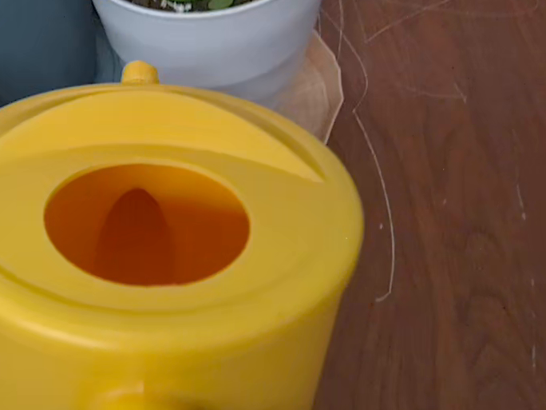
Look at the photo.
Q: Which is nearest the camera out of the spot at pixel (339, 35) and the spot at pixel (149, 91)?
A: the spot at pixel (149, 91)
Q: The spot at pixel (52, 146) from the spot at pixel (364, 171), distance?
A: 25.7 cm
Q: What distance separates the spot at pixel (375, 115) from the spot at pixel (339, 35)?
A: 6.7 cm
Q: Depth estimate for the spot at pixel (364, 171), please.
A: 34.4 cm
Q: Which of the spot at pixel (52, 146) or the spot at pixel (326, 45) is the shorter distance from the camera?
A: the spot at pixel (52, 146)
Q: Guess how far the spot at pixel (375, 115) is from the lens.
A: 36.3 cm
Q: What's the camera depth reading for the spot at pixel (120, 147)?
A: 11.1 cm
